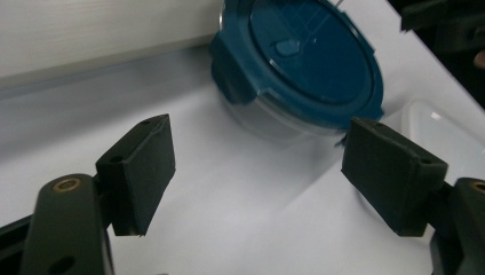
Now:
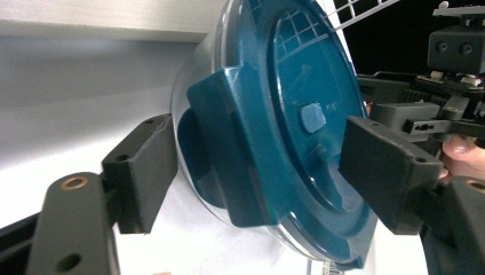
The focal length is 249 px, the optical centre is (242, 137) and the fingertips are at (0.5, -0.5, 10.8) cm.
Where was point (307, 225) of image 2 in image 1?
[291, 102]
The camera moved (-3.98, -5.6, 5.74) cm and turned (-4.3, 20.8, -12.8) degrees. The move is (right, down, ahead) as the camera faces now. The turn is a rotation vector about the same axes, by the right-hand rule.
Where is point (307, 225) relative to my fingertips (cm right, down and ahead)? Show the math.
Match in image 1: (291, 102)
Lens distortion: small
Without the rotation = (291, 102) rotated by (4.3, -20.8, 12.8) degrees = (209, 85)
Parallax in y = 85 − 225 = -140 px
Pixels from centre = 85 − 137 = -52 px
Depth = (focal length × move down − pixels from centre × move ahead) ÷ parallax = (249 × (-5.6) − (-52) × 5.74) ÷ (-140) = (-1394.4 − (-298.48)) ÷ (-140) = -1095.92 ÷ (-140) = 7.8 cm
Right of the camera = (x − centre x) × depth ÷ focal length = (307 − 242) × 7.8 ÷ 249 = 2.0 cm
Down from the camera = (y − centre y) × depth ÷ focal length = (225 − 137) × 7.8 ÷ 249 = 2.8 cm
Offset = (right, down, depth) − fingertips = (2.0, 2.8, 7.8) − (0.5, -0.5, 10.8) = (1.5, 3.3, -3.0) cm
Between the fingers? no
